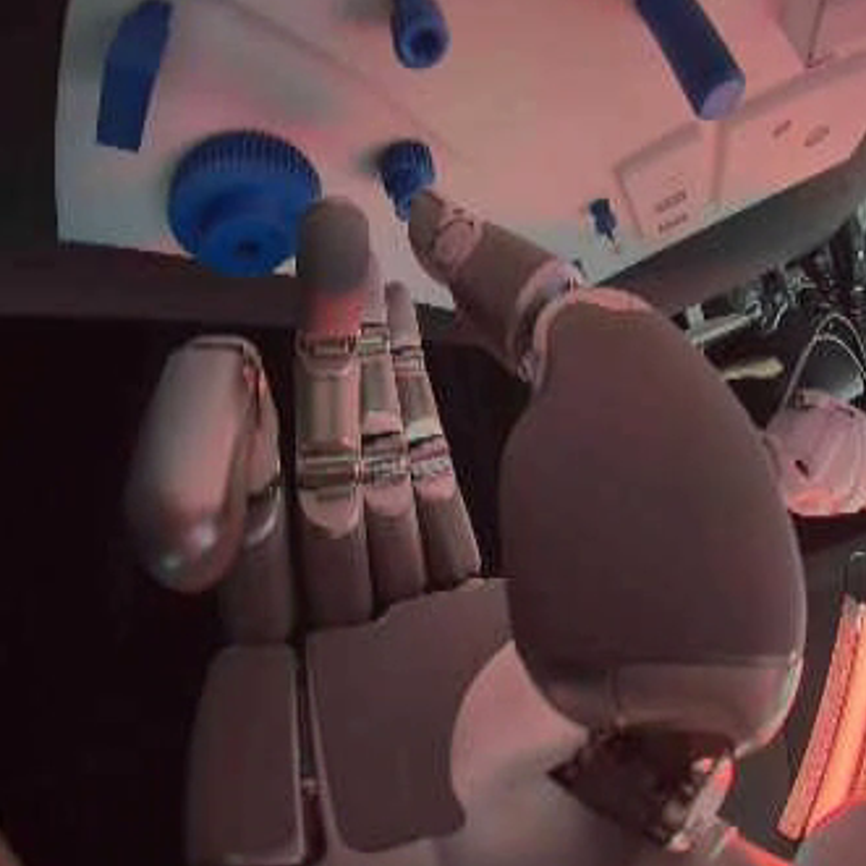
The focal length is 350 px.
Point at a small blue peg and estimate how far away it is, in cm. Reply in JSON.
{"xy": [409, 176], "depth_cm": 12.5}
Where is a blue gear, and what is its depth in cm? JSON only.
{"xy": [244, 200], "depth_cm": 10.0}
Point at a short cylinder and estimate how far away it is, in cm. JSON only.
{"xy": [417, 24], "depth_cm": 6.2}
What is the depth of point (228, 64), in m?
0.07
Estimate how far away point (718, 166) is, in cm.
18.4
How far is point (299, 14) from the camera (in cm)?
6.2
